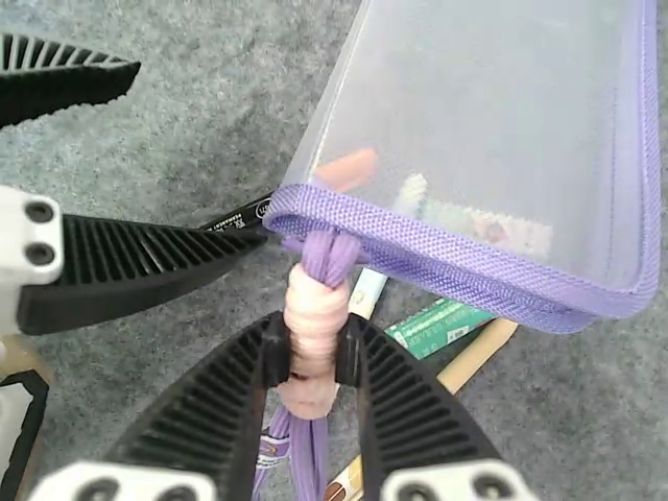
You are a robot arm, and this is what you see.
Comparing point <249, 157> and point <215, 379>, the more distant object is point <249, 157>.
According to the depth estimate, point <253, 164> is 226 mm from the camera.
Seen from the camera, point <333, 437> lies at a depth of 219 mm.
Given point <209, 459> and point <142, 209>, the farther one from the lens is point <142, 209>.
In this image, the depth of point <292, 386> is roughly 131 mm.
